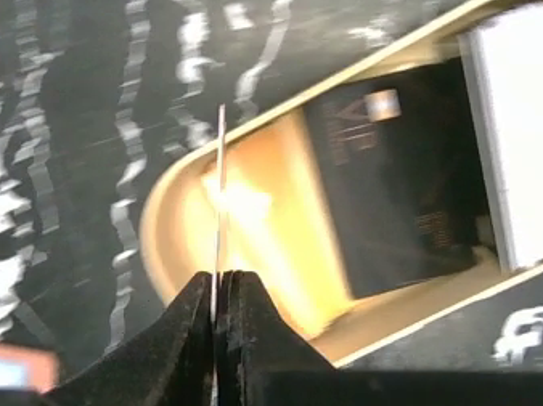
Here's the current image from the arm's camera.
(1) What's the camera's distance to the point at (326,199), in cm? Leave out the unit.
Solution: 26.2
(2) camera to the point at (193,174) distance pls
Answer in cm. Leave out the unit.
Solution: 26.3
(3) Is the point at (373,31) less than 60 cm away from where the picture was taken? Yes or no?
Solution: Yes
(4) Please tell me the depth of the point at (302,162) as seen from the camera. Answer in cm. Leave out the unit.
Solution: 26.1
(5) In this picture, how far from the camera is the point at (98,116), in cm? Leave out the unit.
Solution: 27.8
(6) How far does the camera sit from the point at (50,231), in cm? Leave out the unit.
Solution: 28.9
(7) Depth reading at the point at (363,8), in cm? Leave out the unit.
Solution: 26.5
